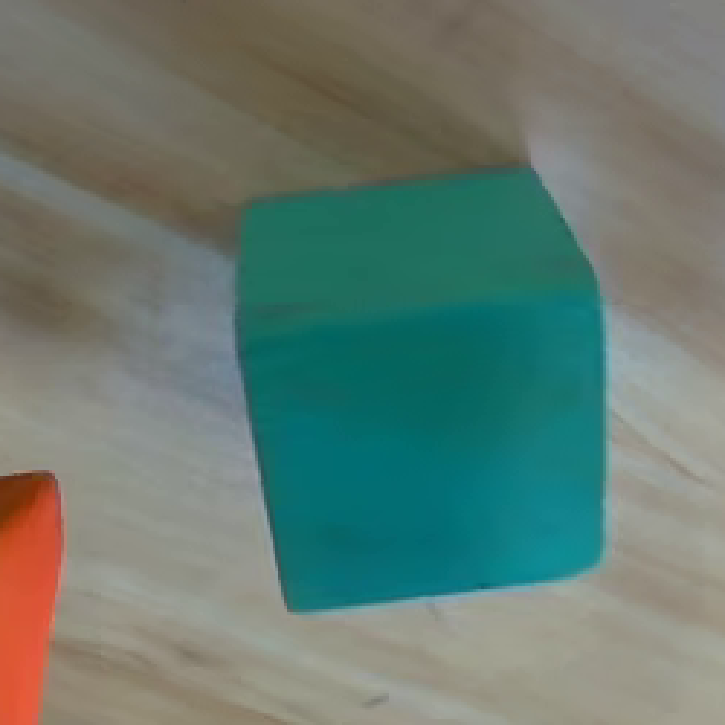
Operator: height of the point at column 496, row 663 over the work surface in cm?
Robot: It's 0.0 cm up.
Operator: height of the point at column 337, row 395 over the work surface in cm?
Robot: Its height is 4.0 cm.
